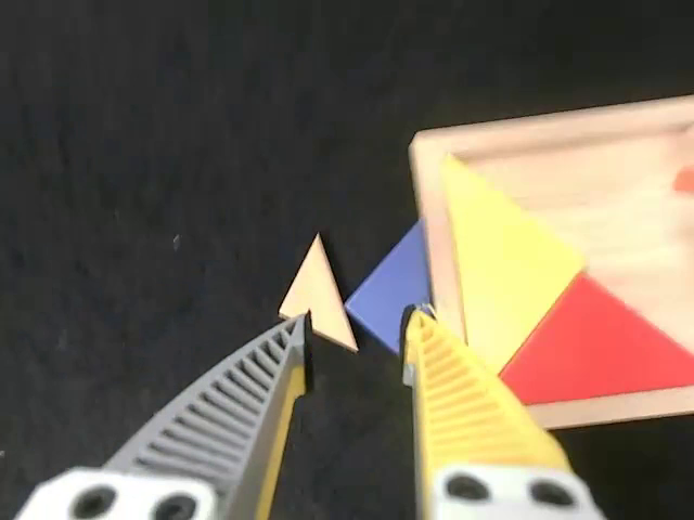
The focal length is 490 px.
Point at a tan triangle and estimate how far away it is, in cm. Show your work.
Position in the image: (319, 296)
Opposite edges: (279, 311), (338, 292)
Size in the image = √((338 - 279)² + (311 - 292)²) = 62 px
Actual size ≈ 2.6 cm
Distance from the camera = focal length × actual size / size in the image = 490 × 2.6 / 62 = 20.5 cm
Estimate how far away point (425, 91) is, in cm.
20.3
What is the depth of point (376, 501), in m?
0.201
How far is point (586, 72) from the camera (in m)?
0.200
